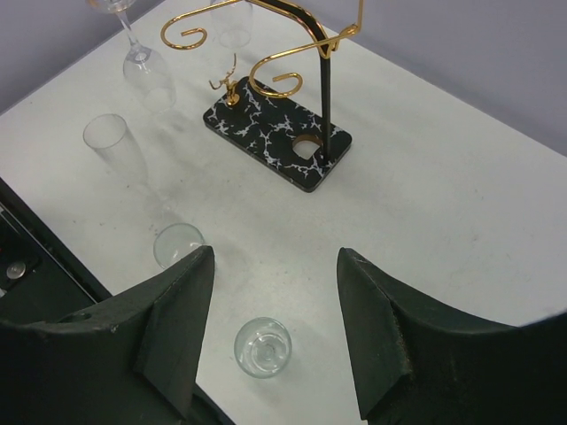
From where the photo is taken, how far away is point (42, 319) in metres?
0.533

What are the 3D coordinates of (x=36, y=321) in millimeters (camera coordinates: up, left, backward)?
(-170, 378, -531)

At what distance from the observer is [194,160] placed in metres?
0.646

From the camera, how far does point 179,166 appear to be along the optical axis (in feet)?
2.108

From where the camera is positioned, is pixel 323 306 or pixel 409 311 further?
pixel 323 306

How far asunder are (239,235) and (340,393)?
0.918 feet

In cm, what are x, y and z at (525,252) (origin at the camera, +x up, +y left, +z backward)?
(-6.7, -39.2, -55.4)

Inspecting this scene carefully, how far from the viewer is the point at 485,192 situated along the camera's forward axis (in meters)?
0.600

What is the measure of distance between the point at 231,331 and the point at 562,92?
662 mm

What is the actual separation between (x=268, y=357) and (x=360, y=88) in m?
0.547

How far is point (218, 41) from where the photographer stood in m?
0.752

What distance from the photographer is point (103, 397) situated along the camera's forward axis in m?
0.061

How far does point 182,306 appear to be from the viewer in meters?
0.102

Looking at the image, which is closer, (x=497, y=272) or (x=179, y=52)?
(x=497, y=272)

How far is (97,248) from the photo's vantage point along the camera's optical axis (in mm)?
581

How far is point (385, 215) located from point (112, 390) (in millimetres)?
566

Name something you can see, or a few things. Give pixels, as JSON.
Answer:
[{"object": "tall clear glass", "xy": [110, 142]}]

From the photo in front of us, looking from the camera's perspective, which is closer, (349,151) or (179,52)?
(349,151)
